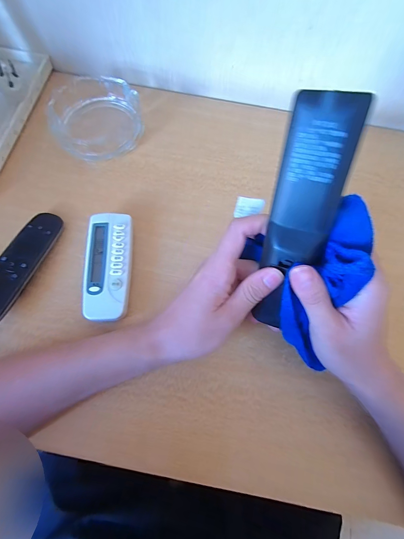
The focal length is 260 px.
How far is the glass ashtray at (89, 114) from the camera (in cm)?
34.3
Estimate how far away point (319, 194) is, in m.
0.189
